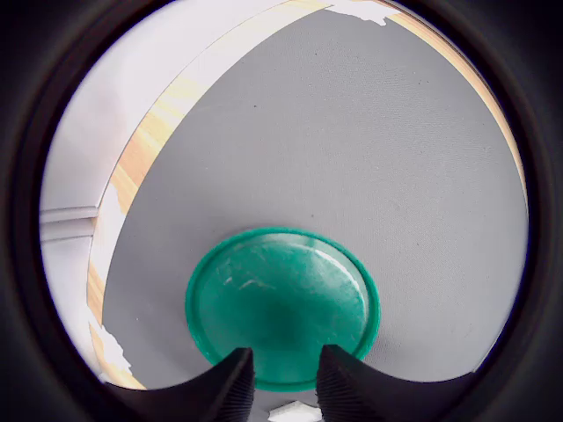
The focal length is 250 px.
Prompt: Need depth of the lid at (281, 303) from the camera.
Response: Close to 3.8 inches.

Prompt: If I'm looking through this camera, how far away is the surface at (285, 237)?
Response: Somewhere near 3.8 inches.

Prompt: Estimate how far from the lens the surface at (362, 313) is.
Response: 3.7 inches.

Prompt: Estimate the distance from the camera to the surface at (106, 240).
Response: Roughly 4.4 inches from the viewpoint.

